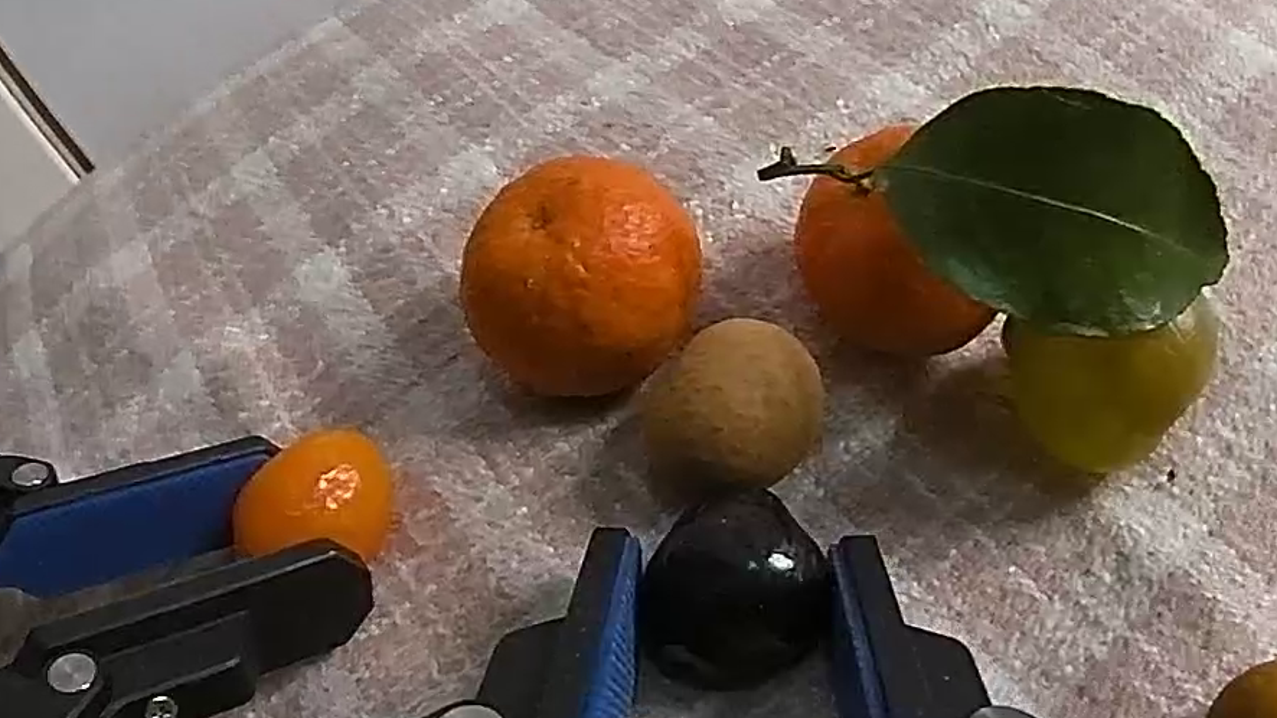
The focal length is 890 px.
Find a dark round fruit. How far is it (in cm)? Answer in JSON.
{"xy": [735, 580], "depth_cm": 11.2}
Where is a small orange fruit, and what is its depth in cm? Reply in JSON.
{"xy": [584, 254], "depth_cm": 13.1}
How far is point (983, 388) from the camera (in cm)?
14.3
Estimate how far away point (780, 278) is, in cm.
15.8
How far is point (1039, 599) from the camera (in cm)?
12.2
